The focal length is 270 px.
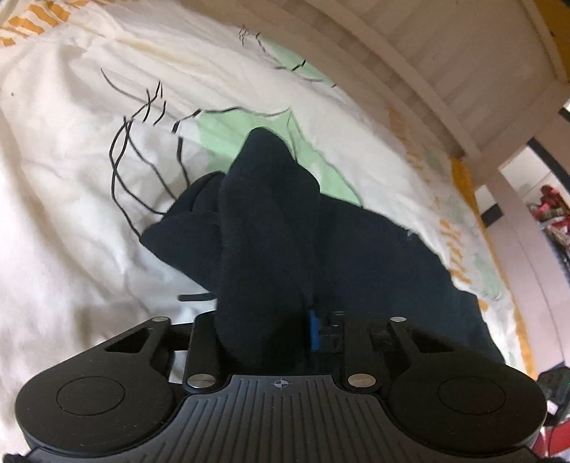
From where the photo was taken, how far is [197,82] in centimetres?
26.9

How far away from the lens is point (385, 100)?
0.86 meters

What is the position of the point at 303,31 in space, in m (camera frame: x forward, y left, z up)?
(0.738, -0.066, 0.684)

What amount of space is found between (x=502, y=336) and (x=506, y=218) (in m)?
0.69

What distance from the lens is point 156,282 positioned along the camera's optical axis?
0.13 meters

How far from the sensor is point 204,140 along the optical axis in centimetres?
21.5

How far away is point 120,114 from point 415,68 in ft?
3.55

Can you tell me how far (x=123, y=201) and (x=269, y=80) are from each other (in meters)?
0.30

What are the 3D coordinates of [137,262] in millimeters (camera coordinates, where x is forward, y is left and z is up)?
(123, 76, -15)

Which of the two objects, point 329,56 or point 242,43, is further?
point 329,56

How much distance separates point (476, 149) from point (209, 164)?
4.297ft

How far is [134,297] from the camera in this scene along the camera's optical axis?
11.4cm

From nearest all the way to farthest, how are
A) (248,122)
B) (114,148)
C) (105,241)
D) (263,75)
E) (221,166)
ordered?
(105,241) → (114,148) → (221,166) → (248,122) → (263,75)

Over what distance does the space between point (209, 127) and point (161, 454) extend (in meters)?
0.25

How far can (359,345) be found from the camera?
0.246 feet

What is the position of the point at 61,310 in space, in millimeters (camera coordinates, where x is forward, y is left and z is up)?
(81, 93, -32)

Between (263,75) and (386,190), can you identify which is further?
(386,190)

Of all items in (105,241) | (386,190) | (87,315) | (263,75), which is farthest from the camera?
(386,190)

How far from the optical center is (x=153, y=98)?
20.7 cm

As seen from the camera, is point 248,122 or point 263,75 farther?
point 263,75

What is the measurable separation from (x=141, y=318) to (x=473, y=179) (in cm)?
138.4

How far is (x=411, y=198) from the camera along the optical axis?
1.560ft

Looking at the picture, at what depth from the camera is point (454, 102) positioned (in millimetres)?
914
